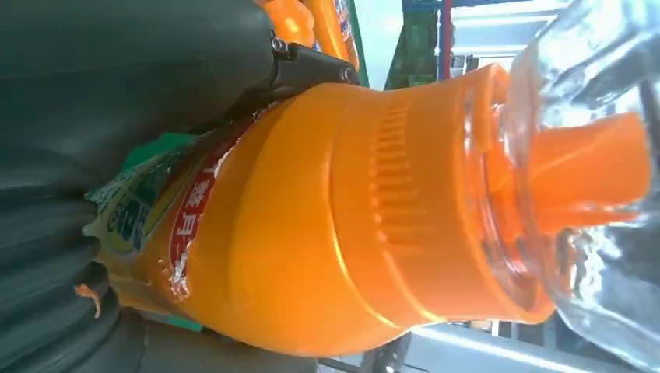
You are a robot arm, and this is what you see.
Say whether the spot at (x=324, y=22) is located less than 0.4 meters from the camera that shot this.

No

